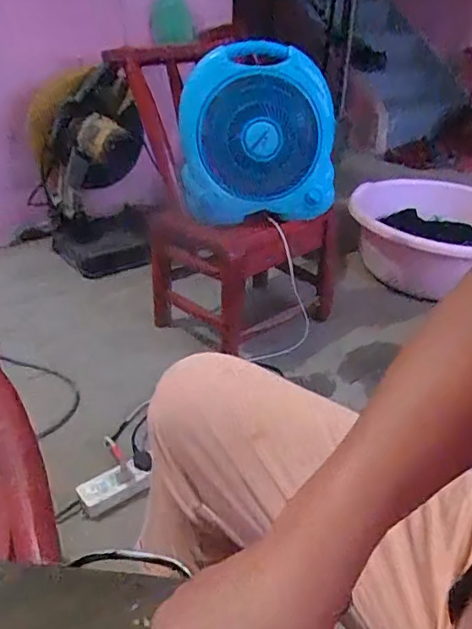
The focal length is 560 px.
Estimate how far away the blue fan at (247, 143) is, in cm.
127.7
